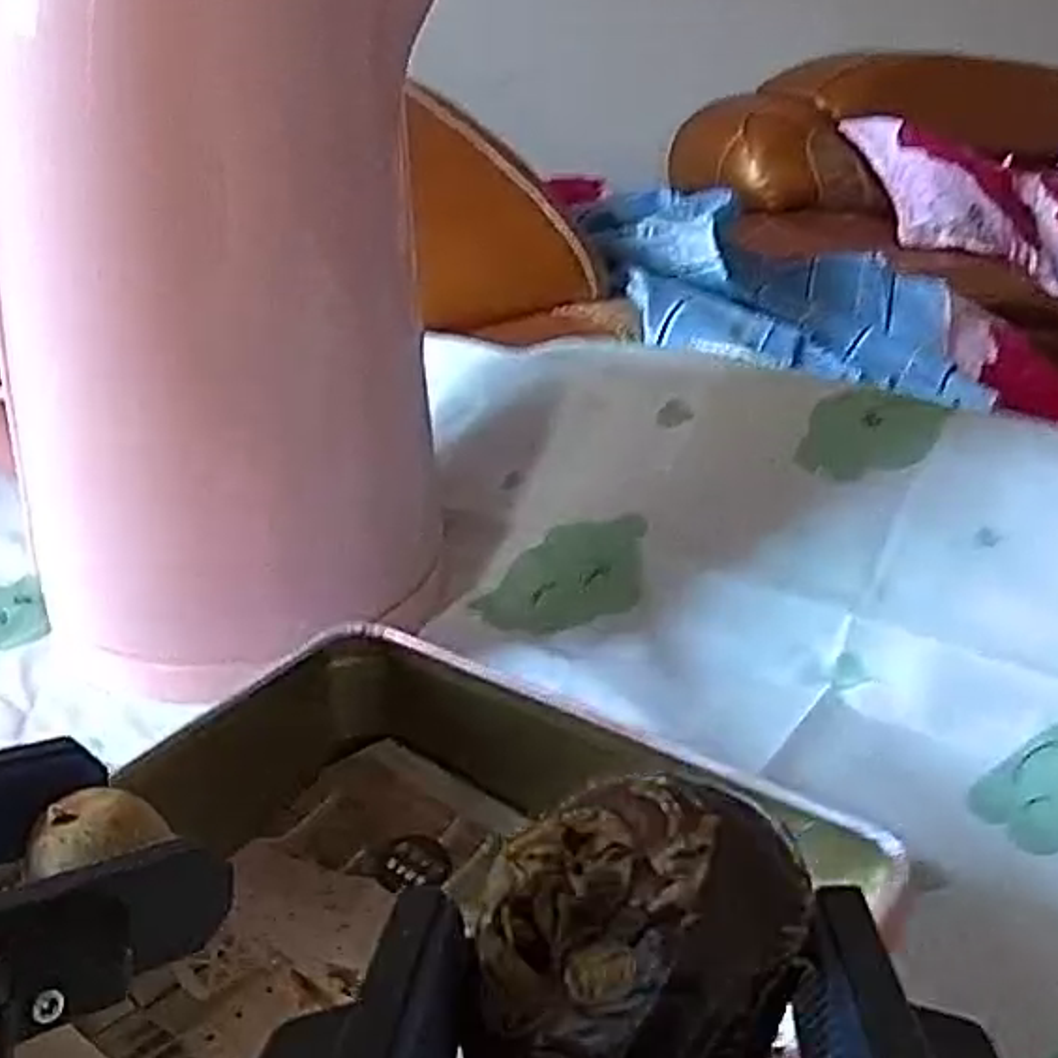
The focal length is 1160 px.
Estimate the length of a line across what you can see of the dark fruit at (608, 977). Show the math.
Physical size ≈ 3.1 cm
Opposite edges: (472, 987), (798, 965)
Size in pixels = √((798 − 472)² + (987 − 965)²) = 327 px
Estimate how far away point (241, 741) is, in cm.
25.6
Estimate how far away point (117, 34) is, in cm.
24.2
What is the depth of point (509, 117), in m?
2.40
